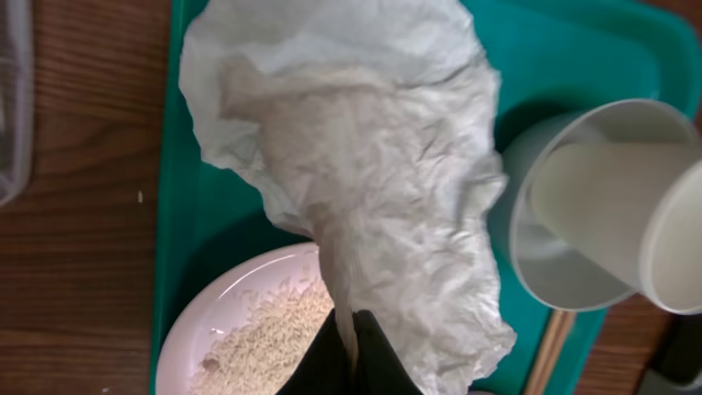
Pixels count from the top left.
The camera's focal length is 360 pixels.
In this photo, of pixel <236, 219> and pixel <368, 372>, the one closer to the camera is pixel <368, 372>.
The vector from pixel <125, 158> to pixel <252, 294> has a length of 9.8cm.
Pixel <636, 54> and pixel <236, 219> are 26.3cm apart.
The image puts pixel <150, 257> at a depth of 19.9cm.
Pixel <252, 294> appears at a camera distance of 20.3cm.
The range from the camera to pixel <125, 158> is 18.1cm.
